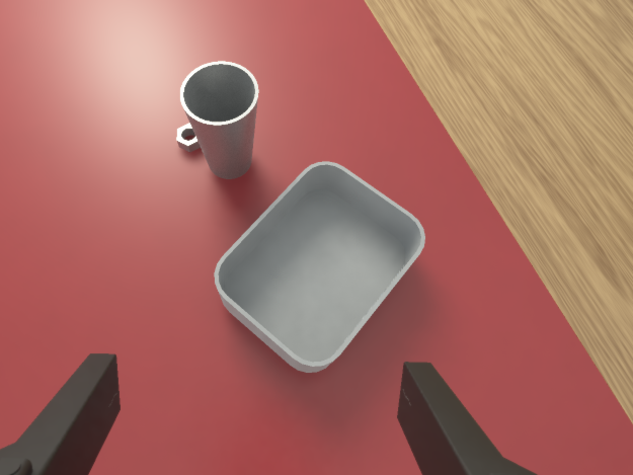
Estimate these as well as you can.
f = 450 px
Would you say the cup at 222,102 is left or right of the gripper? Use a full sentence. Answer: From the hand's current position, the cup at 222,102 is to the left.
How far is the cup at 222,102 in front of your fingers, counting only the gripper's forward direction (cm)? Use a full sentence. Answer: The along-axis distance from the fingertips to the cup at 222,102 works out to 34.8 cm.
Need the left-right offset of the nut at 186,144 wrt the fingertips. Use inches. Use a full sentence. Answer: The left-right offset of the nut at 186,144 with respect to the end effector is 3.3 in left.
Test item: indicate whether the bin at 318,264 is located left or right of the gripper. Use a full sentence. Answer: In the photo, the bin at 318,264 is found to the right of the gripper.
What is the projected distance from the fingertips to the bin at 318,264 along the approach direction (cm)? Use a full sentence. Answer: Along the gripper's pointing direction, the bin at 318,264 lies ahead of the fingertips by 30.5 cm.
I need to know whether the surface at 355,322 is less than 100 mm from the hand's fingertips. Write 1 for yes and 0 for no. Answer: 0
